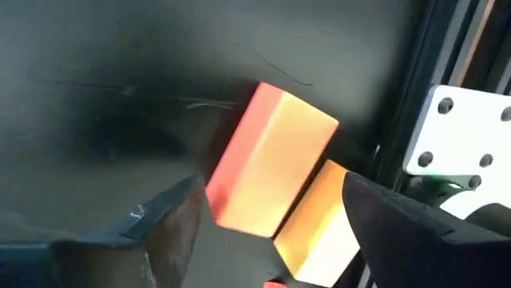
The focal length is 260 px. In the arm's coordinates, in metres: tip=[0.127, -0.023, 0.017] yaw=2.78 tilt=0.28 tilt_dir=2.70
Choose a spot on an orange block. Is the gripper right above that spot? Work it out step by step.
Orange block: pixel (315, 224)
Going straight down, the gripper lands at: (274, 181)
Gap right in the image ≈ 0.024 m
Gap up in the image ≈ -0.029 m
Image right, in the arm's axes = (cos(yaw), sin(yaw)) = (cos(2.78), sin(2.78)) = (-0.935, 0.354)
Image up, in the arm's axes = (-sin(yaw), cos(yaw)) = (-0.354, -0.935)
Move = gap right · image right + gap up · image up = 0.024 · (-0.935, 0.354) + (-0.029) · (-0.354, -0.935) = (-0.012, 0.036) m
New position = tip + move = (0.127, -0.023) + (-0.012, 0.036) = (0.115, 0.013) m
Distance to move = √((-0.012)² + 0.036²) = 0.038 m
Lined up (within 0.02 m)? 0.038 ≥ 0.02, so no
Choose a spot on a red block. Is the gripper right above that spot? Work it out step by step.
Red block: pixel (243, 164)
Going straight down, the gripper lands at: (274, 181)
Gap right in the image ≈ -0.013 m
Gap up in the image ≈ 0.009 m
Image right, in the arm's axes = (cos(yaw), sin(yaw)) = (cos(2.78), sin(2.78)) = (-0.935, 0.354)
Image up, in the arm's axes = (-sin(yaw), cos(yaw)) = (-0.354, -0.935)
Move = gap right · image right + gap up · image up = -0.013 · (-0.935, 0.354) + 0.009 · (-0.354, -0.935) = (0.009, -0.013) m
New position = tip + move = (0.127, -0.023) + (0.009, -0.013) = (0.136, -0.036) m
Distance to move = √(0.009² + (-0.013)²) = 0.016 m
Lined up (within 0.02 m)? 0.016 < 0.02, so yes
